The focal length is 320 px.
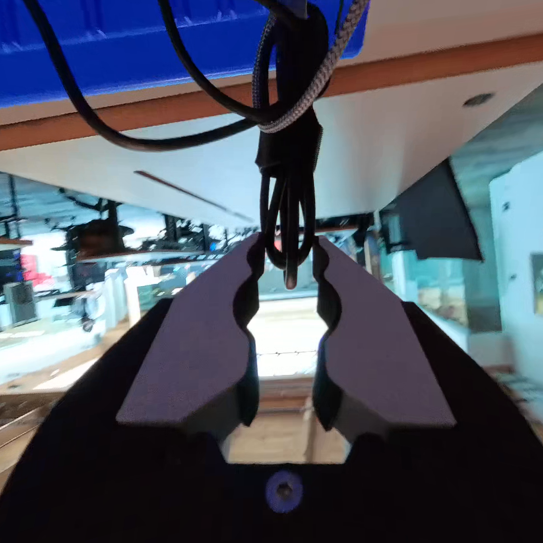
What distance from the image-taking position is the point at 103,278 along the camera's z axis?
13.606ft

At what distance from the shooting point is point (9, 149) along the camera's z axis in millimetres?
438

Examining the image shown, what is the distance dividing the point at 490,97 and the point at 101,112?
49.6 centimetres

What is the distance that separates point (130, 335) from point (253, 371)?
1.36 inches

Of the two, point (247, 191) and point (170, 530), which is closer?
point (170, 530)

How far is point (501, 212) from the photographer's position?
14.556 ft

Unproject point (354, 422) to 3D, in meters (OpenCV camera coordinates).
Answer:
(0.018, 0.032, 0.067)

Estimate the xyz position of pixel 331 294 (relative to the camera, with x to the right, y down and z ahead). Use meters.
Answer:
(0.019, 0.007, 0.099)

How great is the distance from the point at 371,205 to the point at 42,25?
129.5cm

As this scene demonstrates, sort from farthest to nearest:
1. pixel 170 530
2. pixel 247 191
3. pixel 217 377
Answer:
pixel 247 191 → pixel 217 377 → pixel 170 530

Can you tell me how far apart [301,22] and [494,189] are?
558.4 cm

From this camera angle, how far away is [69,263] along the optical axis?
14.907 feet

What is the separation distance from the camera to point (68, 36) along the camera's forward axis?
17.5cm

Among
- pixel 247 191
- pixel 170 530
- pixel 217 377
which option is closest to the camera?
pixel 170 530

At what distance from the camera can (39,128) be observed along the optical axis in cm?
42.6

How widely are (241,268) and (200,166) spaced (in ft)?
1.708

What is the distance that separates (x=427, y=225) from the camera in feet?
3.492

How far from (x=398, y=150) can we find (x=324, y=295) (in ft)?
1.951

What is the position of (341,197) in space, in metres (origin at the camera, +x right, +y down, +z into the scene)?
(0.236, -0.243, 1.051)

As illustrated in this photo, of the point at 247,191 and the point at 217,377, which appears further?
the point at 247,191

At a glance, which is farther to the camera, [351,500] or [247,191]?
[247,191]

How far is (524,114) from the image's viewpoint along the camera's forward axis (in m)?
2.452

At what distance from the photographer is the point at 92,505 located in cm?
5.0
